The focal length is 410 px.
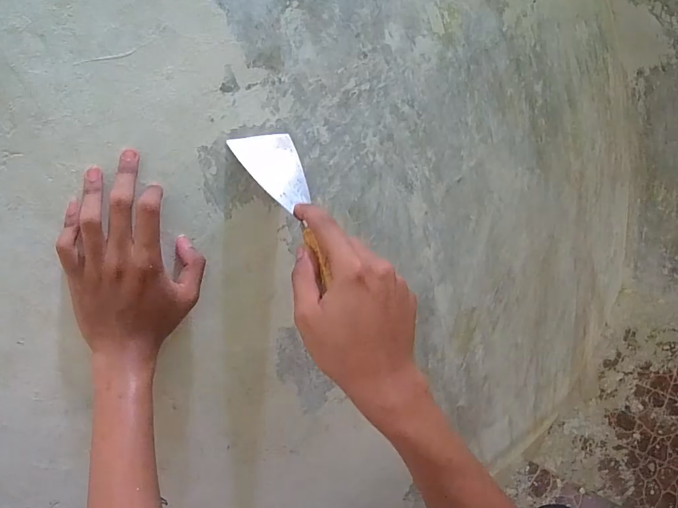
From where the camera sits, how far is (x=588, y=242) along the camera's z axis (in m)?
1.11

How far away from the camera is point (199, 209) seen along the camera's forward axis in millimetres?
332

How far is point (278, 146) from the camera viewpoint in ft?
1.16

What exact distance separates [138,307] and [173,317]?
0.03m

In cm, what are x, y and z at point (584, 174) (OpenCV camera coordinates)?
(67.7, -22.4, 96.1)

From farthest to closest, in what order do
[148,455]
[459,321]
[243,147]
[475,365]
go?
[475,365] > [459,321] > [243,147] > [148,455]

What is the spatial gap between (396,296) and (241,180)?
0.18 meters

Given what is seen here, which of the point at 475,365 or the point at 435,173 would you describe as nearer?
the point at 435,173

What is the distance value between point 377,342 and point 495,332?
599 millimetres

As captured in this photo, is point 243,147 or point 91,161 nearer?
point 91,161

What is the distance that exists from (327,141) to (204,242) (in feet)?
0.53

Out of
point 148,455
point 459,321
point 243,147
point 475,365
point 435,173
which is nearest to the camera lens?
point 148,455

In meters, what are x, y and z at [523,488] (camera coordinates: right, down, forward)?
(0.650, 0.780, 1.119)

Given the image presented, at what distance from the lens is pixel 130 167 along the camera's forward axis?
10.83 inches

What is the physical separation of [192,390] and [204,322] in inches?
2.83

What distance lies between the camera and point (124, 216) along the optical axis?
259mm

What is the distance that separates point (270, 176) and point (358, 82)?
0.537 ft

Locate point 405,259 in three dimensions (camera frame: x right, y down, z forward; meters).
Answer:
(0.087, 0.007, 0.528)

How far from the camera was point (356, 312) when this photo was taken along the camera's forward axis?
0.821 feet

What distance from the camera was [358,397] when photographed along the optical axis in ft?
0.85

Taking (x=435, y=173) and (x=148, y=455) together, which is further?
(x=435, y=173)

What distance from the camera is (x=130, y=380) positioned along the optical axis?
0.26 m

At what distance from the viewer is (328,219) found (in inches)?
11.24
